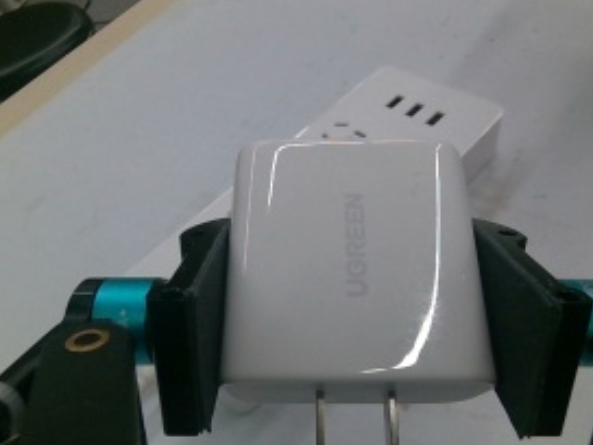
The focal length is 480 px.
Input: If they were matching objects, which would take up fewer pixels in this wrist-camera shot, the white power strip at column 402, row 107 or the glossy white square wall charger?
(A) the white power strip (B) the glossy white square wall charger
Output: (A) the white power strip
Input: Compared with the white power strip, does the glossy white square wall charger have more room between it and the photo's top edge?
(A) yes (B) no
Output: (A) yes
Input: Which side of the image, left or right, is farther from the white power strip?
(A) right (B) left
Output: (B) left
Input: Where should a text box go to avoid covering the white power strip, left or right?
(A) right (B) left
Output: (B) left
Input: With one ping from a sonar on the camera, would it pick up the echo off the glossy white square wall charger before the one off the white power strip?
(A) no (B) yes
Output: (B) yes
